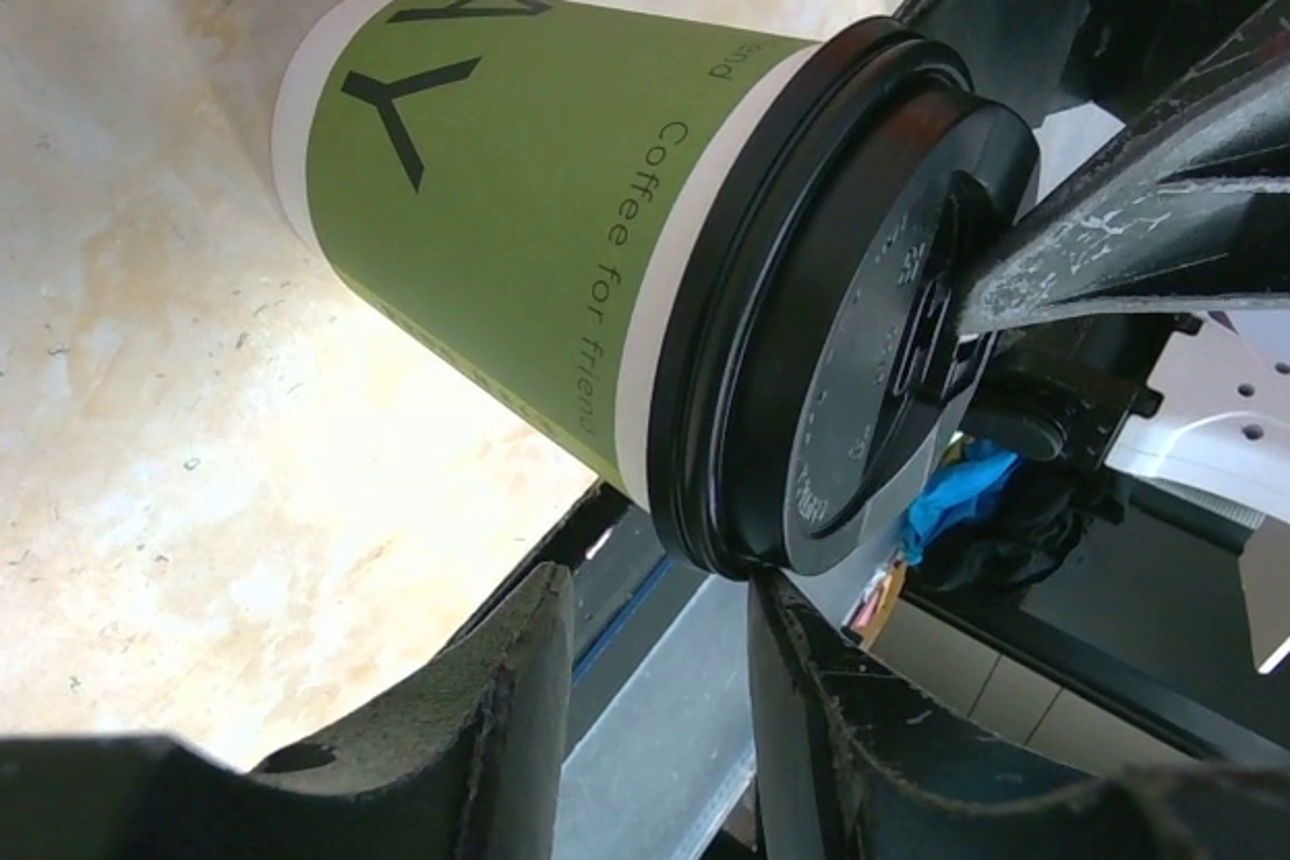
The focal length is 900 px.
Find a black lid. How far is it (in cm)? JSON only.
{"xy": [814, 359], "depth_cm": 11.3}
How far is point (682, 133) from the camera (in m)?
0.121
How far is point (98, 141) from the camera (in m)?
0.145
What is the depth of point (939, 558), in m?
0.932
